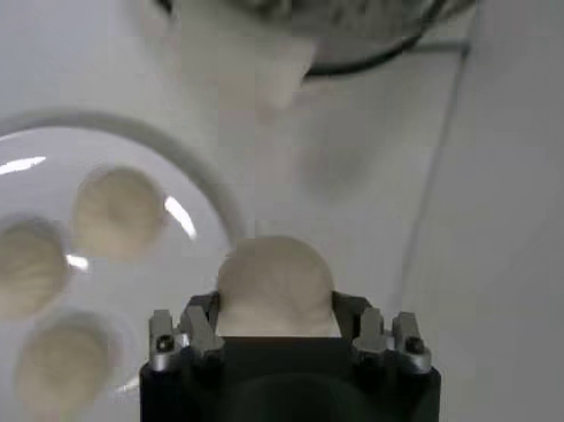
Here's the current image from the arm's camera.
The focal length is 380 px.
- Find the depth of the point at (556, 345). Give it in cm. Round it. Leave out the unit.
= 30
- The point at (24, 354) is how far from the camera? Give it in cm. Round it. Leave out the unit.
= 38
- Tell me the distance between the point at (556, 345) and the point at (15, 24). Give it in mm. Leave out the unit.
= 569
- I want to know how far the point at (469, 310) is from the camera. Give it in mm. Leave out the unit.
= 375
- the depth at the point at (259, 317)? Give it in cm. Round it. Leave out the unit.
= 22
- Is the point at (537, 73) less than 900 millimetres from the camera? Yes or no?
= Yes.
